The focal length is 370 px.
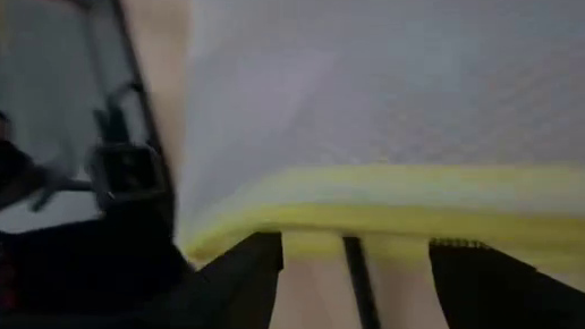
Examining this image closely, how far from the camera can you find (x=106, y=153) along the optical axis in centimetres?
28.7

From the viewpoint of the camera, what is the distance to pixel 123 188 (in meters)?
0.285

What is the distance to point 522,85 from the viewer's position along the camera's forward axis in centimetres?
13.4

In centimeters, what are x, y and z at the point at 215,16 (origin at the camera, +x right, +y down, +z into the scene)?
(-5.3, -10.4, 26.3)

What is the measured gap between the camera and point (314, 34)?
0.658 feet

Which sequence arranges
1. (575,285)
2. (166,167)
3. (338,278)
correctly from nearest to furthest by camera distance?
(575,285) < (338,278) < (166,167)

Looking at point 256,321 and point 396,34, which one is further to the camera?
point 396,34

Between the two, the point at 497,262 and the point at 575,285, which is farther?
the point at 575,285

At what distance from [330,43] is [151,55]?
0.644 feet

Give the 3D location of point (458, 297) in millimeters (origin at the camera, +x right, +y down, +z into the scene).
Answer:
(38, 30, 80)

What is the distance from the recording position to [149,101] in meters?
0.332

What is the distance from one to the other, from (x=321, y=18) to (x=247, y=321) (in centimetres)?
17.0

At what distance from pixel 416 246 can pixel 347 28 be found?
0.114 meters

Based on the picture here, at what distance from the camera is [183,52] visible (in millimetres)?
293

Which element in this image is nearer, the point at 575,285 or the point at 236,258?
the point at 236,258

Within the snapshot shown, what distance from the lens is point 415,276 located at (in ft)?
0.565

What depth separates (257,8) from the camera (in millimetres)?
234

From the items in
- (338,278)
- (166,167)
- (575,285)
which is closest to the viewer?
(575,285)

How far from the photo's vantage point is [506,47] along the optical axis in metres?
0.139

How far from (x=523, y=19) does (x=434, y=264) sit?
106 millimetres

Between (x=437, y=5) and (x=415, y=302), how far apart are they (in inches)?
5.43

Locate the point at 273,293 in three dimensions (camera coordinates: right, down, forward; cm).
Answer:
(-0.5, 3.2, 9.2)

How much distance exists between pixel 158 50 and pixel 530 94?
0.925ft
